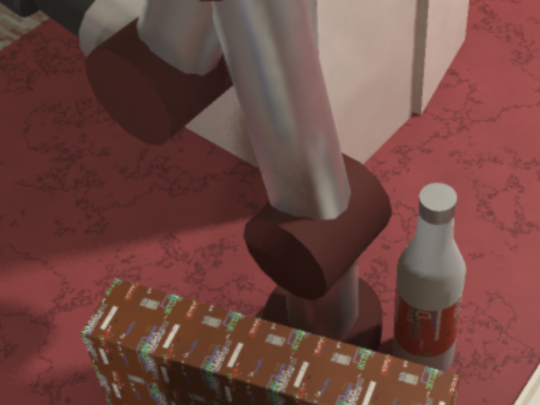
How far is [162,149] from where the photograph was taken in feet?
3.738

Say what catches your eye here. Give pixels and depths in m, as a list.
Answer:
- box (265, 398): 0.712 m

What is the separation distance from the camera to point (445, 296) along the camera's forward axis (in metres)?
0.811

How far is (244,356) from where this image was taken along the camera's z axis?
71.9cm

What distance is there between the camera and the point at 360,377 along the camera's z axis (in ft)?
2.296

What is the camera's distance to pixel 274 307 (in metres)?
0.937

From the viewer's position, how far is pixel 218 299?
991 millimetres

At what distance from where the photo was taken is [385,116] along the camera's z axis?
1092 mm
